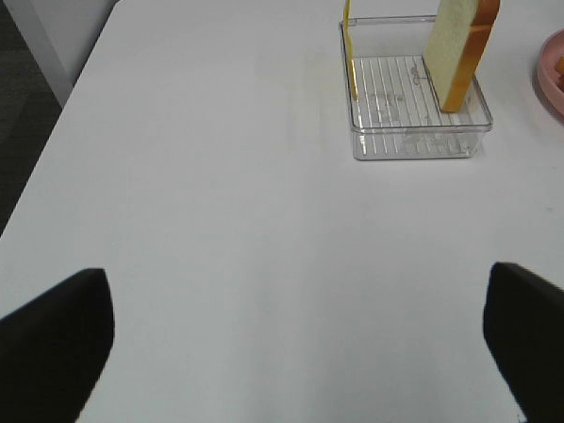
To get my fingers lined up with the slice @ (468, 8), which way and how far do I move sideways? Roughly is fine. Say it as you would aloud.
Right: seven inches.

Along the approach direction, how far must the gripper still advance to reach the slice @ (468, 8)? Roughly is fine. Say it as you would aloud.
Fifteen inches.

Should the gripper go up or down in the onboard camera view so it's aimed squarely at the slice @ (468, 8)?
Up.

